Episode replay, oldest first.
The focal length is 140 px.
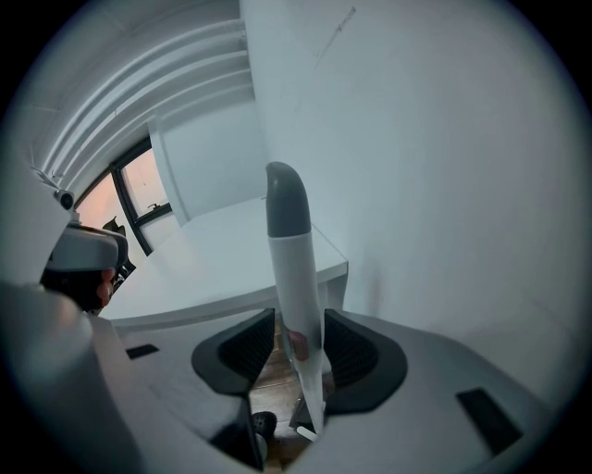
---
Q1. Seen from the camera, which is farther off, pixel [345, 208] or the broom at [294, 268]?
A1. Looks like pixel [345, 208].

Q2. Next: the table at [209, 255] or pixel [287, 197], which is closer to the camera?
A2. That's pixel [287, 197].

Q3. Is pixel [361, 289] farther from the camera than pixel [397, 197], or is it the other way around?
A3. pixel [361, 289]

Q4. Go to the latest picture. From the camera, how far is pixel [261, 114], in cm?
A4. Pixel [261, 114] sits about 70.5 centimeters away.

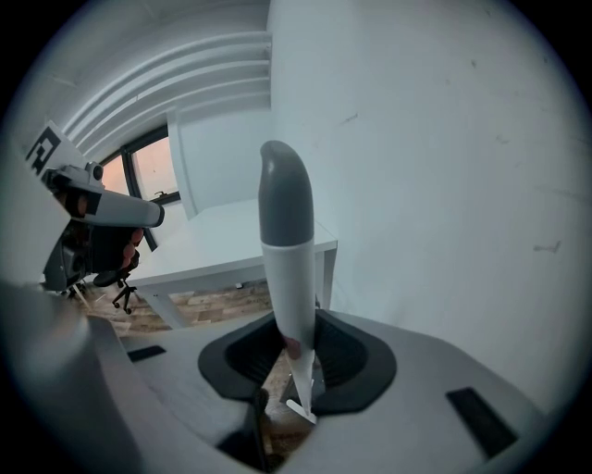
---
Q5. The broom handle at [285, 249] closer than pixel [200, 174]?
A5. yes

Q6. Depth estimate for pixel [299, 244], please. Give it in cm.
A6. 6.3 centimeters or so.

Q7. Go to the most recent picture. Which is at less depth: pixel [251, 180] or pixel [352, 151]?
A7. Pixel [352, 151], I think.

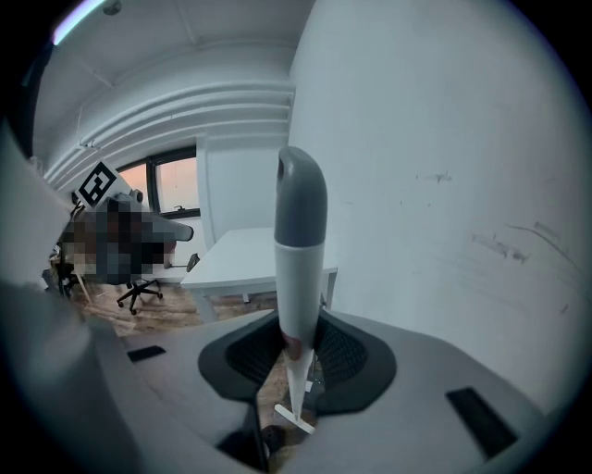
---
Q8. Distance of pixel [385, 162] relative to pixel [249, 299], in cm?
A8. They're about 161.2 centimeters apart.

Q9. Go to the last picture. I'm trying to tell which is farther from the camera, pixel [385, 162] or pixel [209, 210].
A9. The farther one is pixel [209, 210].

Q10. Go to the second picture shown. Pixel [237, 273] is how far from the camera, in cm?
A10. 31.1 centimeters or so.

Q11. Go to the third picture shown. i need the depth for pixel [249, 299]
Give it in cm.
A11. The camera is 142.8 centimeters from pixel [249, 299].

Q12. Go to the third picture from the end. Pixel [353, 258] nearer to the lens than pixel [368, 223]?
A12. no

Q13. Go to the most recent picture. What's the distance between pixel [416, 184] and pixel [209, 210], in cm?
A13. roughly 183.4 centimeters

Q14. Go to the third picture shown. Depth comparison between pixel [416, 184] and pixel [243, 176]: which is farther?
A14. Pixel [243, 176] lies farther out.

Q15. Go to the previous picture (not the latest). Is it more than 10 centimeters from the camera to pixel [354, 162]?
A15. yes

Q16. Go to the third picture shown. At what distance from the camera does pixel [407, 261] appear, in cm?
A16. It's roughly 23.9 centimeters from the lens.

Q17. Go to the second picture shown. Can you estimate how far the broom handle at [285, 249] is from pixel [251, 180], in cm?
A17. Looks like 147.8 centimeters.

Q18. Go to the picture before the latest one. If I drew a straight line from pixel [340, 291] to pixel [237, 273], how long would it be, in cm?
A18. Straight line: 27.8 centimeters.

